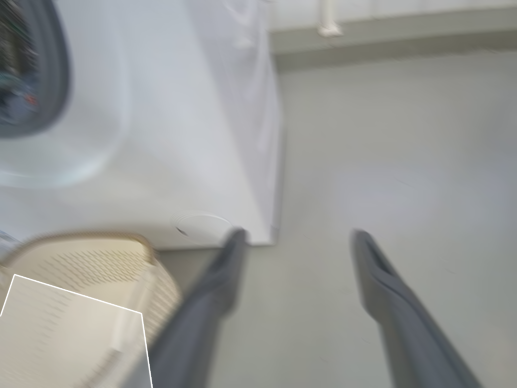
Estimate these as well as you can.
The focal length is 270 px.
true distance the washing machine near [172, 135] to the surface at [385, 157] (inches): 19.1
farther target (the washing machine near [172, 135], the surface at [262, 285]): surface at [262, 285]
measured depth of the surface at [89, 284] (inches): 21.3
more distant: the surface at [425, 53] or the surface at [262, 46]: surface at [425, 53]
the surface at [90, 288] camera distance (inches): 21.3
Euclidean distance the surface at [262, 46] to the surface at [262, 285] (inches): 17.3
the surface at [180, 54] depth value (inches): 9.6
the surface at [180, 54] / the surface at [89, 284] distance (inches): 19.4
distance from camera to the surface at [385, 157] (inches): 23.4
